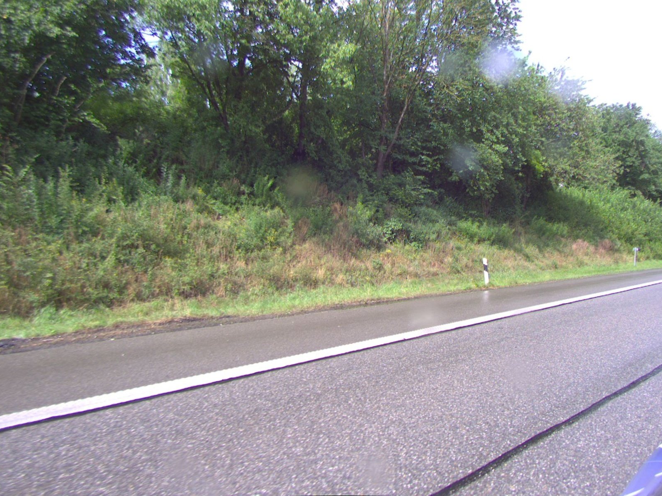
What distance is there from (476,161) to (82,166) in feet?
60.5

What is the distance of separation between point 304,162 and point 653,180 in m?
54.7

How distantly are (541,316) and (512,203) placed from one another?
2321 centimetres

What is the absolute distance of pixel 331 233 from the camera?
54.4ft

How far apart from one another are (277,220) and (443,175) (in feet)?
45.6

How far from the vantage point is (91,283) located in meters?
9.47

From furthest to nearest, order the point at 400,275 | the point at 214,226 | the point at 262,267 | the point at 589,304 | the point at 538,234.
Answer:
the point at 538,234 → the point at 400,275 → the point at 214,226 → the point at 262,267 → the point at 589,304

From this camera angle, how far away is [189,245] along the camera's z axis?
11823 mm

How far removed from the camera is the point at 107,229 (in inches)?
409

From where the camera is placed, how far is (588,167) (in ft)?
94.5

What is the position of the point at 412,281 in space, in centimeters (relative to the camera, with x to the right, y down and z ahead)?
(312, 122, 1562)

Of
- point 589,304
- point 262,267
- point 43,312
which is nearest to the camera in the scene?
point 43,312

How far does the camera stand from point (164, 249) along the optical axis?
11.6 m

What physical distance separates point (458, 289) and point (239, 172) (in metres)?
9.51

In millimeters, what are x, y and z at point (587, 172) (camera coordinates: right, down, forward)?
(17343, -4877, 27234)

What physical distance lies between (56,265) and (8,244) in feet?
3.60

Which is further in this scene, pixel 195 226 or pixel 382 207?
pixel 382 207

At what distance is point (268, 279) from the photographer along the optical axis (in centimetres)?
1220

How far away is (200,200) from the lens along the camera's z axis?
1412 centimetres

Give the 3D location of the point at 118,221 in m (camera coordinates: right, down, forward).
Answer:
(-6.02, -0.71, 11.80)

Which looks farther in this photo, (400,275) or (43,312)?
(400,275)

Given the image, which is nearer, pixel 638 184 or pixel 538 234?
pixel 538 234

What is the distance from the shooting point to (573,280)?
16512mm
